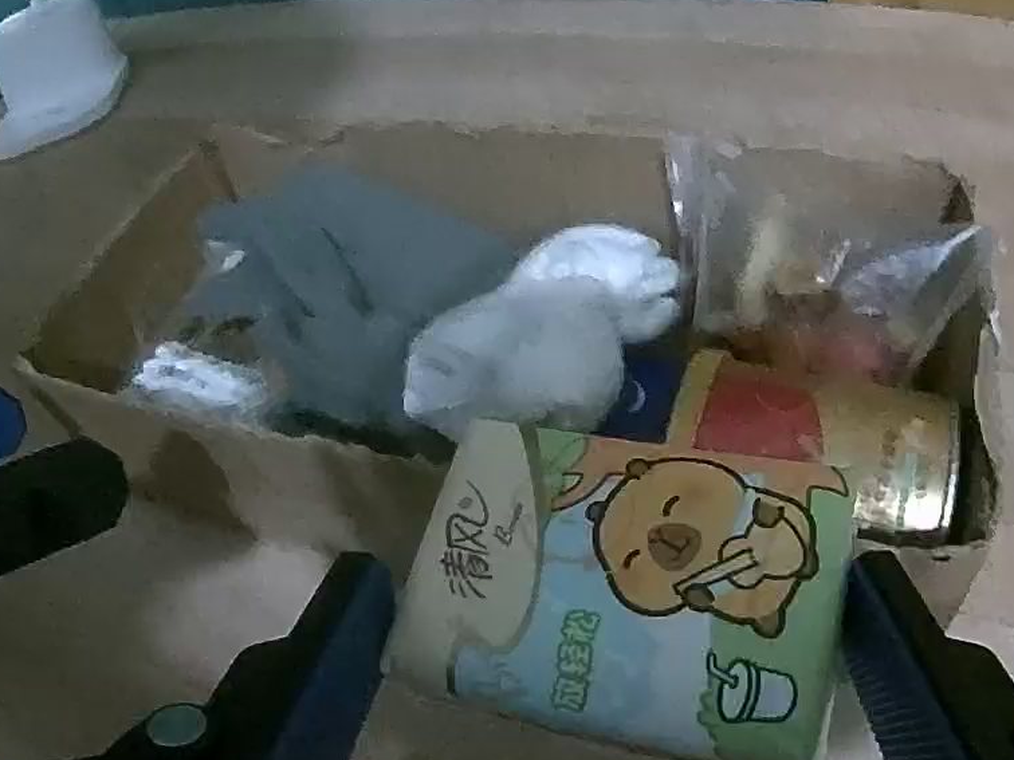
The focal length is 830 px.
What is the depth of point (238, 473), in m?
0.188
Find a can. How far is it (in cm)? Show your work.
Location: (891, 442)
Edges: (671, 419), (958, 476)
Apparent size = sqrt((958 - 671)**2 + (476 - 419)**2) = 293 px
True size ~ 6.1 cm
Distance = focal length * true size / apparent size = 830 * 6.1 / 293 = 17.3 cm
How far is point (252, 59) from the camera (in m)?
0.479
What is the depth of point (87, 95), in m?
0.447
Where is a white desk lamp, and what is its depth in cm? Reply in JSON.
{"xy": [57, 62], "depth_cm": 43.2}
